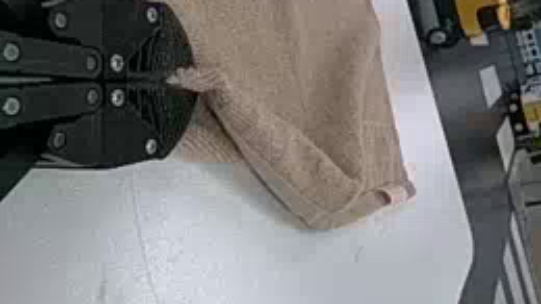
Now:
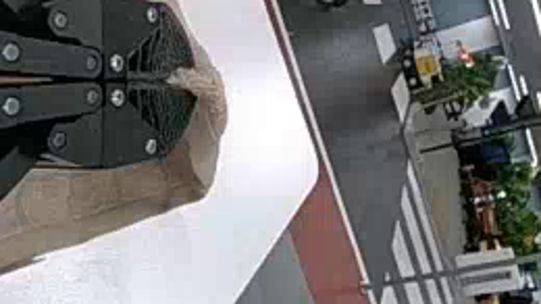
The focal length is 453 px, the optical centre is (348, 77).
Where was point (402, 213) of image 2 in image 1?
[504, 271]
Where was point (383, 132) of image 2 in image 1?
[487, 179]
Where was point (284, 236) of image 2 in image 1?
hidden
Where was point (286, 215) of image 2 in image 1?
[450, 300]
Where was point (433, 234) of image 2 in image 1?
[538, 298]
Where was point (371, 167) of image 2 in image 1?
[474, 217]
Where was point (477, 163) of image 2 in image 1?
out of view
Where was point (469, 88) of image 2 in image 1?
out of view
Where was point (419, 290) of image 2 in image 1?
out of view
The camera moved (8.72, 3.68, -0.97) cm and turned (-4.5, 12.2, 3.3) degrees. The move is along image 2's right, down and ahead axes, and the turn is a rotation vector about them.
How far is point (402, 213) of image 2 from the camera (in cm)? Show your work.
In image 1: (504, 271)
Lens distortion: small
Corrected for the turn = (504, 271) rotated by (4.5, -12.2, -3.3) degrees = (408, 216)
Shift in x = 408 - 402 = 6 px, too small to triangulate
Depth by eye ≈ 510.6 cm
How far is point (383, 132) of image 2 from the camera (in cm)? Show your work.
In image 1: (487, 179)
Lens distortion: small
Corrected for the turn = (487, 179) rotated by (4.5, -12.2, -3.3) degrees = (390, 134)
Shift in x = 390 - 383 = 7 px, too small to triangulate
Depth by eye ≈ 547.3 cm
